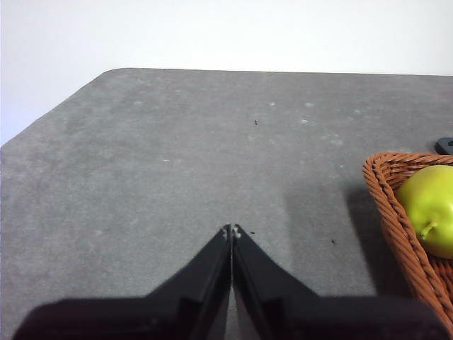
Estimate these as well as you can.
Current distance from fingertips to the green apple at pixel (431, 209)? Roughly is fine. Don't use digits.

seventeen centimetres

